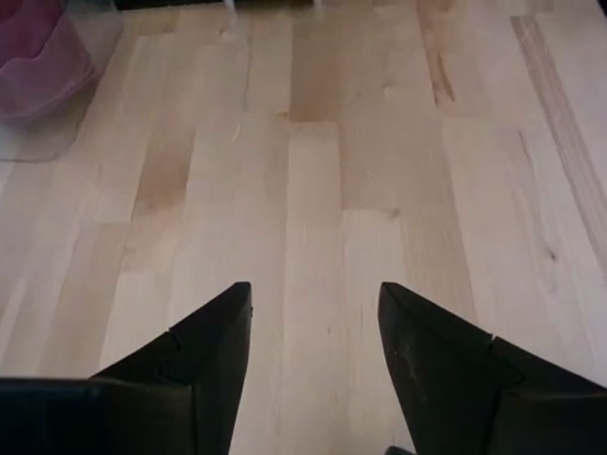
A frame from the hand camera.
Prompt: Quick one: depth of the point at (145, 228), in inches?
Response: 14.0 inches

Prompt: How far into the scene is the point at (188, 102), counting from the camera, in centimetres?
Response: 42.8 centimetres

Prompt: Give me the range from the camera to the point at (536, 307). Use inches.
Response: 12.2 inches

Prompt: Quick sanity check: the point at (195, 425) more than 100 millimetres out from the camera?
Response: No

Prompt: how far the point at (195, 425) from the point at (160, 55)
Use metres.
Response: 0.487 metres

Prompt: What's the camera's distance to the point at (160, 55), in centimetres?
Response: 46.7 centimetres

